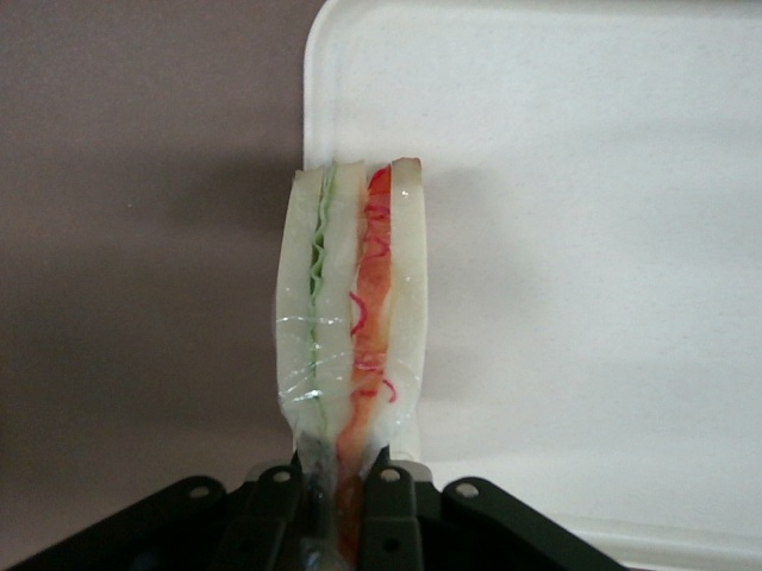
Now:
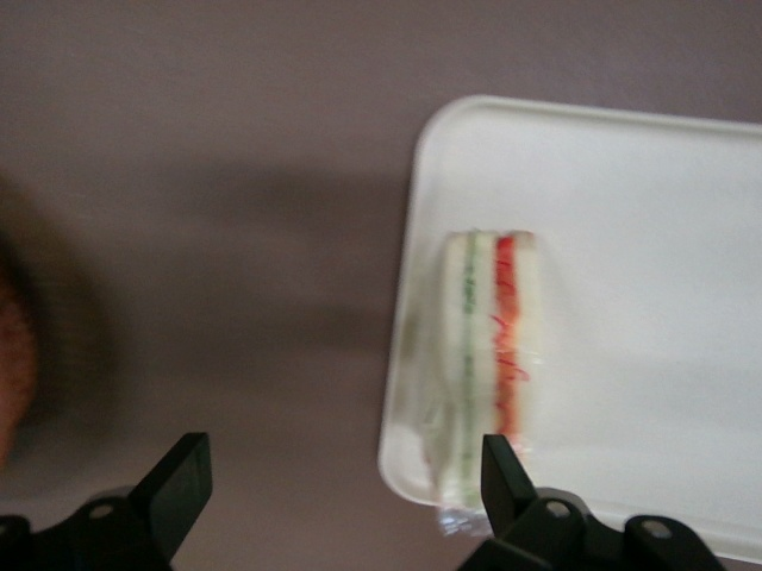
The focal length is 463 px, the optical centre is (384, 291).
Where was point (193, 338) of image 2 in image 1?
[62, 343]
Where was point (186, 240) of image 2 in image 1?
[31, 215]
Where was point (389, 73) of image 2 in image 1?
out of view
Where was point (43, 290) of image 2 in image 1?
out of view
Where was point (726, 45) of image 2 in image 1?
out of view
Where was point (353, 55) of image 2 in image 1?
out of view
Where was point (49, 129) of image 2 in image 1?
out of view
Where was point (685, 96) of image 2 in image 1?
out of view
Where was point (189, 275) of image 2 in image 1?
[44, 261]
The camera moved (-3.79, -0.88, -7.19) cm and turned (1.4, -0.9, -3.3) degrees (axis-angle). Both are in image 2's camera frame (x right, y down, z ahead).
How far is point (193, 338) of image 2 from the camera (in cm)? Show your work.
Match in image 1: (62, 343)
Lens distortion: small
Without the rotation = (62, 343) rotated by (-1.4, 0.9, 3.3) degrees = (69, 336)
Parallax in x = 69 - 193 = -124 px
Pixels from centre = 69 - 384 = -315 px
Depth = (focal length · move right - pixels from centre · move ahead) / parallax = (463 · (-3.79) - (-315) · (-7.19)) / (-124) = (-1754.77 - 2264.85) / (-124) = -4019.62 / (-124) = 32.4 cm
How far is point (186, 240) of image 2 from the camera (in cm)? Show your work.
Match in image 1: (31, 215)
Lens distortion: small
Without the rotation = (31, 215) rotated by (-1.4, 0.9, 3.3) degrees = (48, 208)
Parallax in x = 48 - 186 = -138 px
Pixels from centre = 48 - 384 = -336 px
Depth = (focal length · move right - pixels from centre · move ahead) / parallax = (463 · (-3.79) - (-336) · (-7.19)) / (-138) = (-1754.77 - 2415.84) / (-138) = -4170.61 / (-138) = 30.2 cm
